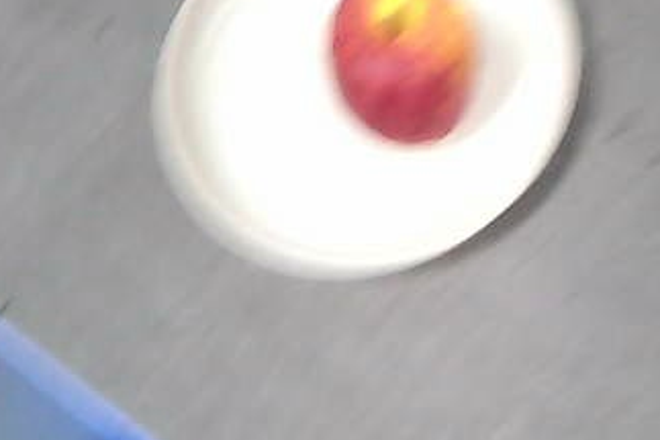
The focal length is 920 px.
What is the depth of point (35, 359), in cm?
44.7
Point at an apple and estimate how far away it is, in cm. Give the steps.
Pixel: (405, 33)
Opposite edges: (334, 58), (473, 58)
Span in the image = 473 - 334 = 139 px
Physical span ≈ 6.2 cm
Distance from the camera = focal length × physical span / span in the image = 920 × 6.2 / 139 = 41.0 cm
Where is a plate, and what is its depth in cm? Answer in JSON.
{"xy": [268, 158], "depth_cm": 46.5}
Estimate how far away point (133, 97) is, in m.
0.484
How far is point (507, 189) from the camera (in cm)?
44.8
